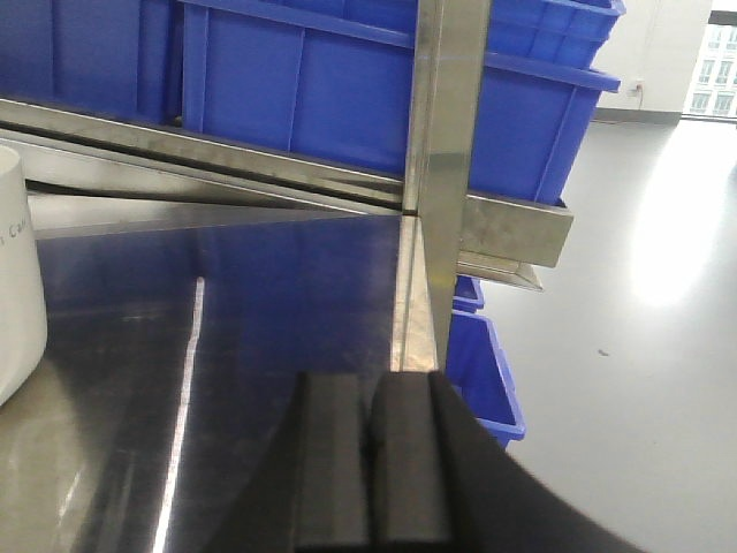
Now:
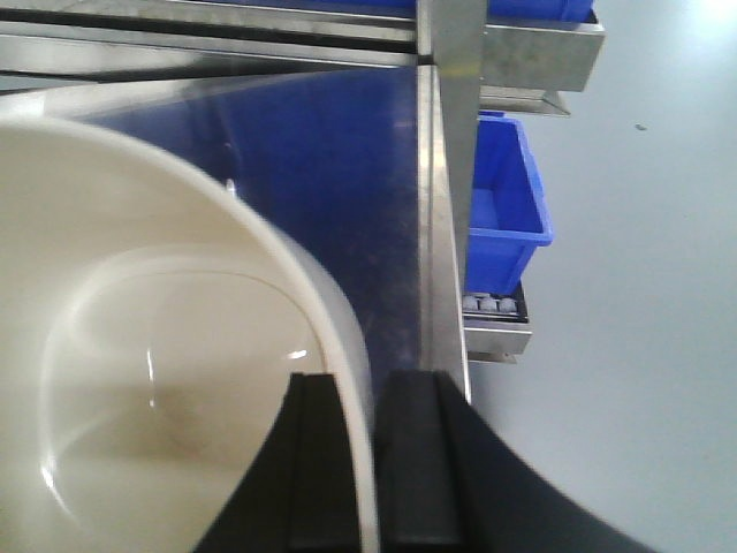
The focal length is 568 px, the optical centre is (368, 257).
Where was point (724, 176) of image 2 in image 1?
[689, 407]
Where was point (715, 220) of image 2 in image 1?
[685, 449]
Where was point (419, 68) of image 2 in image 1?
[404, 217]
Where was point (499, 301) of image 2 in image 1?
hidden
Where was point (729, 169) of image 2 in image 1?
[692, 401]
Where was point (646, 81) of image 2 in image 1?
[605, 312]
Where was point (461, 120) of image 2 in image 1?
[440, 271]
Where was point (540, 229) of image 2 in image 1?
[512, 422]
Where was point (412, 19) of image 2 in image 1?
[400, 180]
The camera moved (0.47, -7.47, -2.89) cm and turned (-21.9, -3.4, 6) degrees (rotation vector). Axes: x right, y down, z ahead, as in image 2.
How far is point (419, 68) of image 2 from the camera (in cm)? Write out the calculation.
Match in image 1: (404, 217)
Lens distortion: small
Without the rotation = (404, 217) rotated by (21.9, 3.4, -6) degrees = (427, -26)
Parallax in y = -26 - 68 = -94 px
Pixels from centre = -26 - 257 = -283 px
Depth = (focal length * move down - pixels from centre * move ahead) / parallax = (568 * (-7.47) - (-283) * (-2.89)) / (-94) = (-4242.96 - 817.87) / (-94) = -5060.83 / (-94) = 53.8 cm
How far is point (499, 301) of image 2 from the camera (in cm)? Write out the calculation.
Match in image 1: hidden, so can't triangulate
Estimated depth: about 106.8 cm
